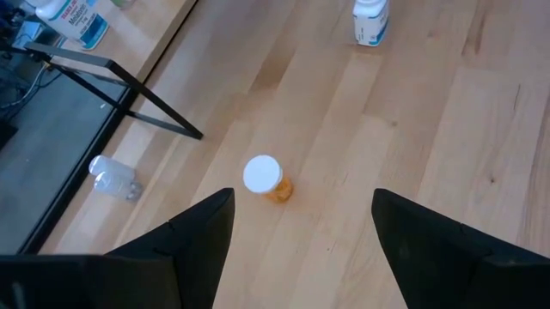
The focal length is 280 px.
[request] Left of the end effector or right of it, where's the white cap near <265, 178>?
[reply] Left.
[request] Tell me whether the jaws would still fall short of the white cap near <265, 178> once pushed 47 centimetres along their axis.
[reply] No.
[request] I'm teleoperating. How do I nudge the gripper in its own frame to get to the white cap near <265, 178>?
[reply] 2.4 centimetres to the left; 7.4 centimetres down; 18.9 centimetres forward.
